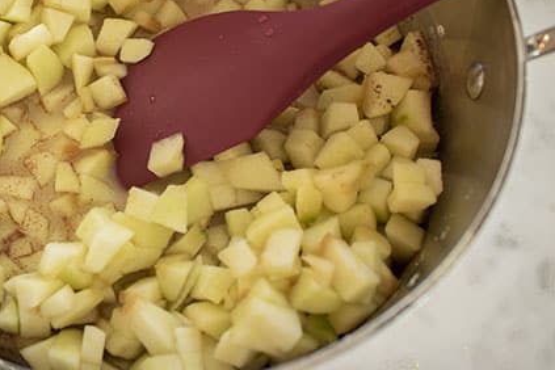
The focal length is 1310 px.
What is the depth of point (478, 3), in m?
0.412
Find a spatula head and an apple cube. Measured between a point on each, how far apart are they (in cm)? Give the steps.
Spatula head: at (211, 84), depth ≈ 43.3 cm
Apple cube: at (349, 272), depth ≈ 38.5 cm
Difference across the image ≈ 6.8 cm
Depth difference = 43.3 - 38.5 = 4.8 cm
Total distance = √(difference across the image² + depth difference²) = √(6.8² + 4.8²) = 8.3 cm
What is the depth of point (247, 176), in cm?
42.8
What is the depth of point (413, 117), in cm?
43.1
